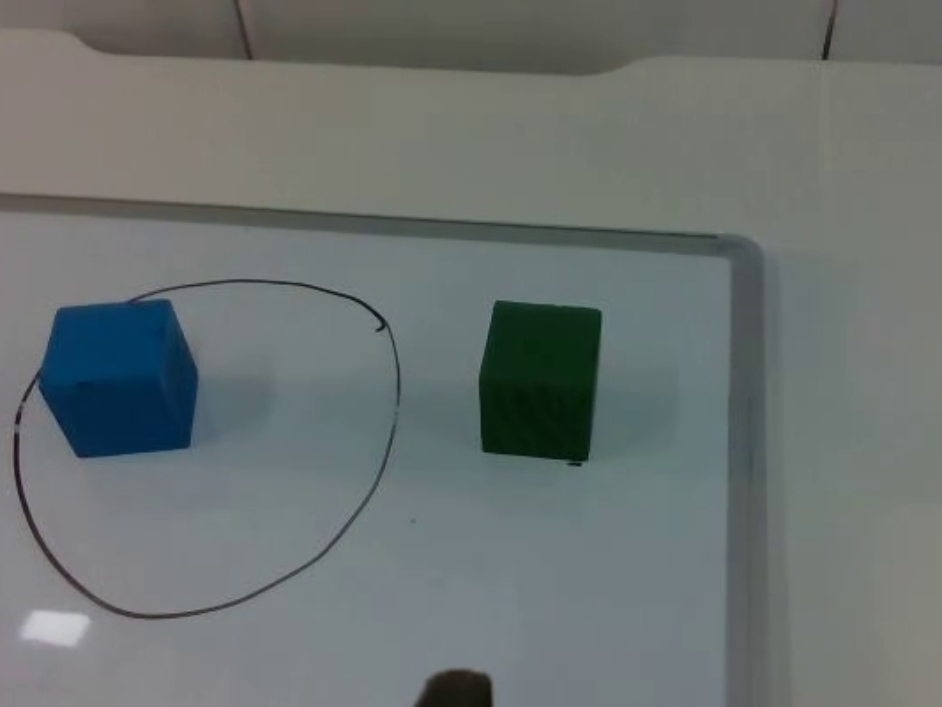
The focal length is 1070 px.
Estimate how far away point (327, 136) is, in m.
0.665
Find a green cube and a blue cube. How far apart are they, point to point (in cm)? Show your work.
Green cube: pixel (538, 379), depth ≈ 45.0 cm
Blue cube: pixel (122, 375), depth ≈ 45.5 cm
Gap in the image plane ≈ 17.4 cm
Depth gap = 45.5 − 45.0 = 0.5 cm
Distance = √(gap in the image plane² + depth gap²) = √(17.4² + 0.5²) = 17.4 cm
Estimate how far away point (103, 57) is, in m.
0.730
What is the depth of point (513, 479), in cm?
47.9
